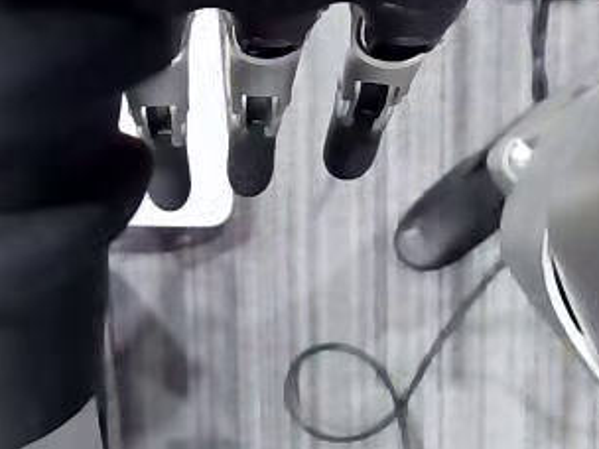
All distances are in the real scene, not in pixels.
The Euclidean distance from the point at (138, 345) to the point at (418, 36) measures 59.9 centimetres.
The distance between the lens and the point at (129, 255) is 66.2 centimetres.
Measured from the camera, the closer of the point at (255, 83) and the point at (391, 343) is the point at (255, 83).
